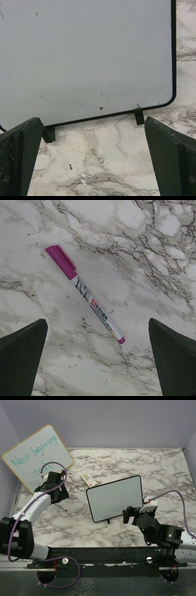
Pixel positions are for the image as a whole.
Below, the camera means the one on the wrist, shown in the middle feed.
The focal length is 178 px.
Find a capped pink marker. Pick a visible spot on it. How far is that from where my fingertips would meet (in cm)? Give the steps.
Where the fingertips would meet: pixel (97, 322), depth ≈ 14.9 cm
Capped pink marker: pixel (88, 296), depth ≈ 20.1 cm
Ahead = object depth - fingertip depth = 20.1 - 14.9 = 5.2 cm
Right of the fingertips ≈ -1.2 cm
Down from the fingertips ≈ -2.3 cm
Distance = √(ahead² + right² + down²) = √(5.2² + (-1.2)² + (-2.3)²) = 5.8 cm
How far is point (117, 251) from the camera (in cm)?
19.8
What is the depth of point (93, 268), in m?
0.202
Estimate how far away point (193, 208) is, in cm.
18.9
